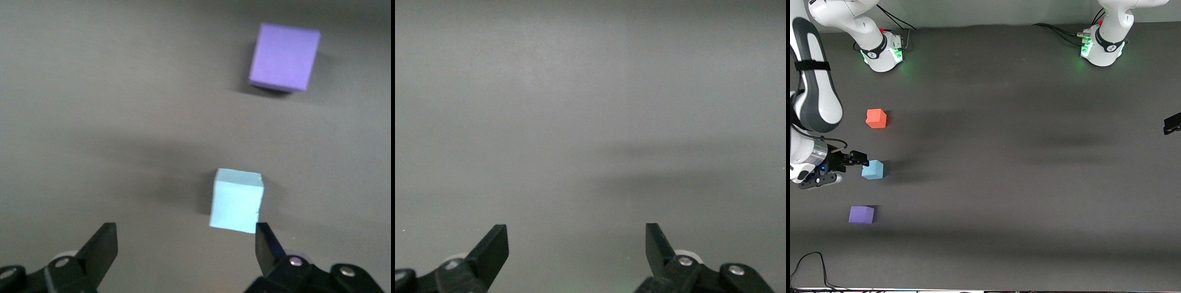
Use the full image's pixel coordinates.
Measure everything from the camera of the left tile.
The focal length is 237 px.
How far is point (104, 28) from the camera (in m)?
0.340
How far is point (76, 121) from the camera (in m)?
0.373
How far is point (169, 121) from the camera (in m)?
0.346
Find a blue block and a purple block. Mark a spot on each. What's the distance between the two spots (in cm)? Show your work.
Blue block: pixel (237, 200), depth ≈ 28.9 cm
Purple block: pixel (284, 56), depth ≈ 25.5 cm
Difference in the image plane ≈ 17.0 cm
Depth difference = 28.9 - 25.5 = 3.4 cm
Total distance = √(difference in the image plane² + depth difference²) = √(17.0² + 3.4²) = 17.3 cm
